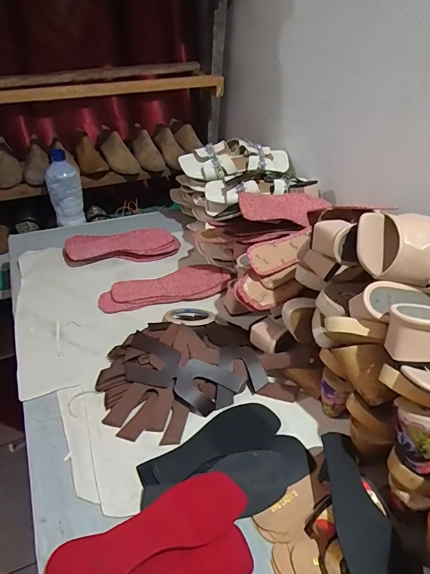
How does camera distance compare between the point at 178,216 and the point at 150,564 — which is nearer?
the point at 150,564

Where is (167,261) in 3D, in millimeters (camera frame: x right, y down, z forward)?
(-115, -62, 973)

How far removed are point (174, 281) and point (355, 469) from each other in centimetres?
51.0

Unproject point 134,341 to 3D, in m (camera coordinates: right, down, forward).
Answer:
(-0.149, 0.101, 0.738)

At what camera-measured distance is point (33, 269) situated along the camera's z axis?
92.6 cm

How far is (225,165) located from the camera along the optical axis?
93.3cm

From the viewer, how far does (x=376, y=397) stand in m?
0.553

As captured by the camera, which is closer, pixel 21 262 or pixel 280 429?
pixel 280 429

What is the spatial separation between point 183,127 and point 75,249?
624 millimetres

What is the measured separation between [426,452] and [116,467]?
1.377 ft

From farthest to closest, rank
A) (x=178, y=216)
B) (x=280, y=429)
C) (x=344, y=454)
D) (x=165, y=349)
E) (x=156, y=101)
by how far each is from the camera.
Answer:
(x=156, y=101) → (x=178, y=216) → (x=165, y=349) → (x=280, y=429) → (x=344, y=454)

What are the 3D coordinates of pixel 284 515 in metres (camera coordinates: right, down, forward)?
(0.096, 0.316, 0.550)

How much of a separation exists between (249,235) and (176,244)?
0.778 feet

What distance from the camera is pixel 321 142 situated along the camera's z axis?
1013 mm

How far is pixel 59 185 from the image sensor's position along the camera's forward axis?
1.068m

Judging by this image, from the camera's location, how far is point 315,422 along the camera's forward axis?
2.175 feet

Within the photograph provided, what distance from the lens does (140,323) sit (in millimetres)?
789

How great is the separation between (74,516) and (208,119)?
1.122 m

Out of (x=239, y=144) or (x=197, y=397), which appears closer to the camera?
(x=197, y=397)

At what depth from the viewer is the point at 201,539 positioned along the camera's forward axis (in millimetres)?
501

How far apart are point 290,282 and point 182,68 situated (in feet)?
2.856

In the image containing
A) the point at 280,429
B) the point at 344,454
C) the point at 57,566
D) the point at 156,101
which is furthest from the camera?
the point at 156,101

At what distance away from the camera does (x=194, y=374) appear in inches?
26.86
